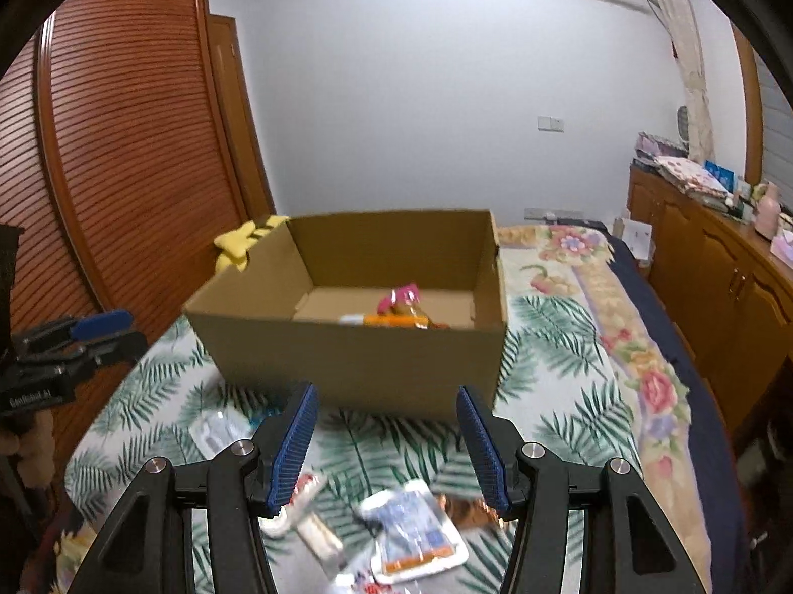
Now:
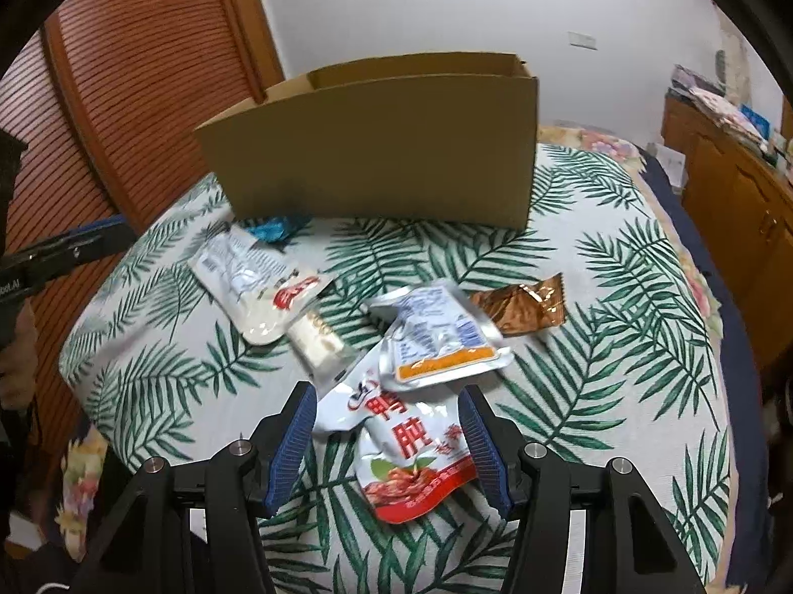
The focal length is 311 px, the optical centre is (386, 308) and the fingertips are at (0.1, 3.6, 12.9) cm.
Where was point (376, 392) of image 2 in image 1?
[370, 580]
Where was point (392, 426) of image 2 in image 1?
out of view
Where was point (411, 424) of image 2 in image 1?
out of view
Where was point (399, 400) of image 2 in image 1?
[387, 586]
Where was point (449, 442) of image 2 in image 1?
out of view
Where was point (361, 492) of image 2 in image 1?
out of view
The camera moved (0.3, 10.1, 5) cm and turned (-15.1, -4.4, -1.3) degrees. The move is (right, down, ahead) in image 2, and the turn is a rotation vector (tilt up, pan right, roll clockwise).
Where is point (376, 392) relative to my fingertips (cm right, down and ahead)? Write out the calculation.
Match in image 1: (370, 580)
Lens distortion: too large to triangulate
Depth: about 14.4 cm
Right of the camera = (x - centre x) * depth / focal length = (376 - 386) * 14.4 / 311 = -0.5 cm
Down from the camera = (y - centre y) * depth / focal length = (392 - 308) * 14.4 / 311 = 3.9 cm
Offset = (right, down, depth) - fingertips = (-0.5, 3.9, 14.4) - (0.1, 3.6, 12.9) = (-0.6, 0.3, 1.5) cm
Between the fingers? maybe
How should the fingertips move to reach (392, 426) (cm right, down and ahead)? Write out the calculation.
Match in image 1: out of view, so can't triangulate
Depth: about 13.1 cm
Right of the camera: about 0.3 cm
Down from the camera: about 5.2 cm
Offset = (right, down, depth) - fingertips = (0.3, 5.2, 13.1) - (0.1, 3.6, 12.9) = (0.2, 1.6, 0.2) cm
Between the fingers? maybe
